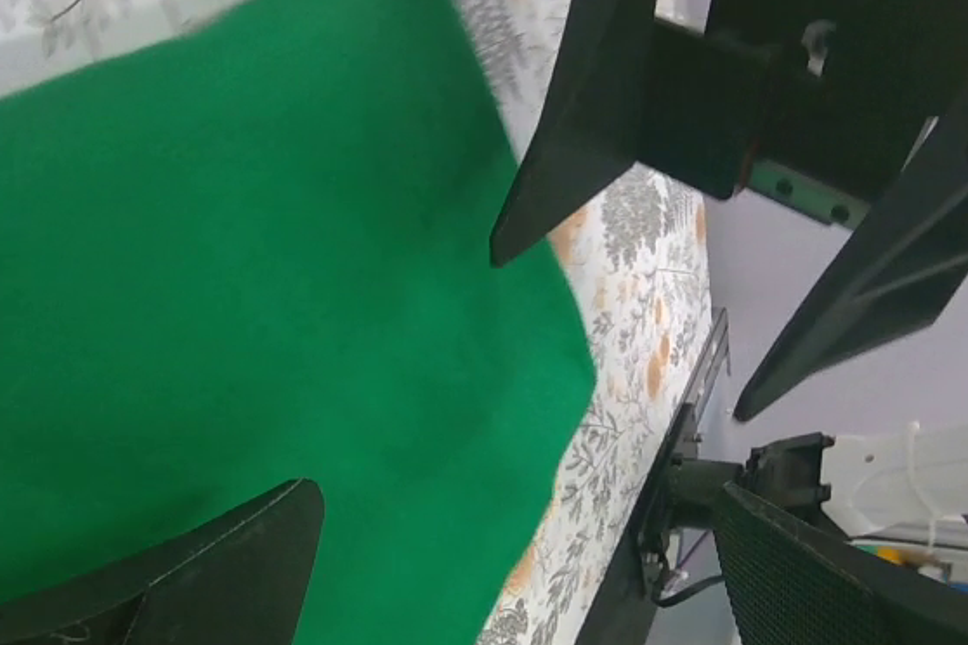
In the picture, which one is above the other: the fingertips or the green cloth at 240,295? The green cloth at 240,295
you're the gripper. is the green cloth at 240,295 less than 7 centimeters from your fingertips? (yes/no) No
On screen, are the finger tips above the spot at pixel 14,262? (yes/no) No
